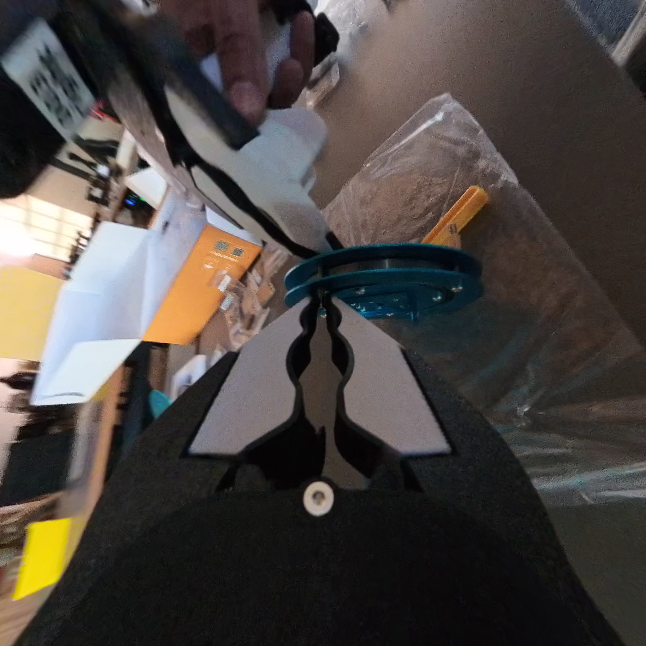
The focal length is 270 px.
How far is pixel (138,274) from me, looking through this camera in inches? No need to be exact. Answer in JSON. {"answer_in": 25}
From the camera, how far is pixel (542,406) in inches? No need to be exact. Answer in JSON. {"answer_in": 6}
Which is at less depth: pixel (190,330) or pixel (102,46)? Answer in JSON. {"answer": "pixel (102,46)"}
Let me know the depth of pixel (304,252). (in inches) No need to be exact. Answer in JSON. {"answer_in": 6}
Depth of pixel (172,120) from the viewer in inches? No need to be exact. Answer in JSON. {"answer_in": 5}
